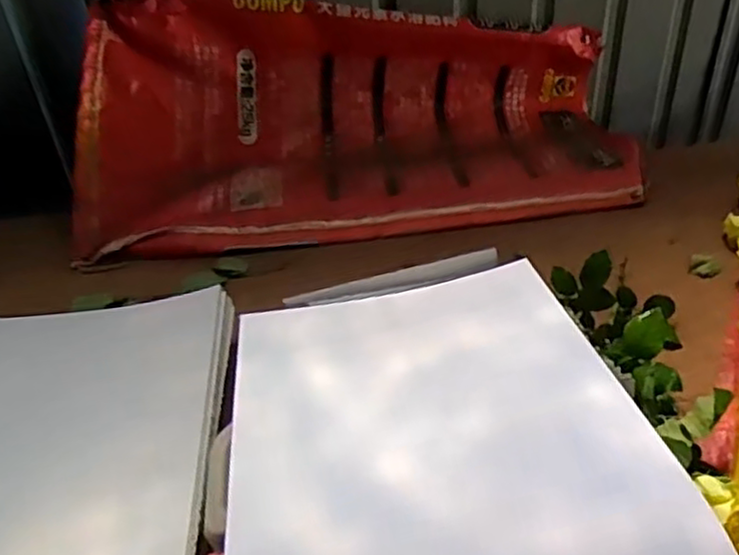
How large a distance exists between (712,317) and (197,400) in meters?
0.50

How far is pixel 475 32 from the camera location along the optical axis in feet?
3.32

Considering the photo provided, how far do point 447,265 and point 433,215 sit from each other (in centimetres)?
33.9

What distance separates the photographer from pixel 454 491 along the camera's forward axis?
1.110 feet

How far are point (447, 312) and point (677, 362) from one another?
30.9cm

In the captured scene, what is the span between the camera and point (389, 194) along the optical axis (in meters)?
0.91

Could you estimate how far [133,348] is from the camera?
25.28 inches

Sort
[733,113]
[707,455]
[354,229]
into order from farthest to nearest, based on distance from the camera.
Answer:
[733,113] > [354,229] > [707,455]

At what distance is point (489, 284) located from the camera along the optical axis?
0.51 m

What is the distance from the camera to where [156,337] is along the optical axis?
649 millimetres

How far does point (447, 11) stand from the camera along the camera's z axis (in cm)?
99.6

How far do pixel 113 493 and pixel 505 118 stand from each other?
0.76 m

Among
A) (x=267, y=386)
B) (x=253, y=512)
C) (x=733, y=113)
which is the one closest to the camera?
(x=253, y=512)

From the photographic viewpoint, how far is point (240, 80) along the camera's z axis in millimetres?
986

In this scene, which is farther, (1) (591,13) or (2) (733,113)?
(2) (733,113)

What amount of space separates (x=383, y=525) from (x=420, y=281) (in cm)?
23.1

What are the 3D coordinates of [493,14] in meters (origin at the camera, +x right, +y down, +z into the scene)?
(0.176, -0.371, 0.994)

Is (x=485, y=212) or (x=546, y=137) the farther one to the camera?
(x=546, y=137)

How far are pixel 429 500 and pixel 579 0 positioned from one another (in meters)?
0.88

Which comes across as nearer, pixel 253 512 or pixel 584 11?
pixel 253 512

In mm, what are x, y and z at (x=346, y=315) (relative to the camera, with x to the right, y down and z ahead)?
(-15, 25, 504)

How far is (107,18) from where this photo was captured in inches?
35.74

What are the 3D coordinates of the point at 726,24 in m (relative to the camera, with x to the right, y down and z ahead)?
(0.568, -0.405, 1.075)
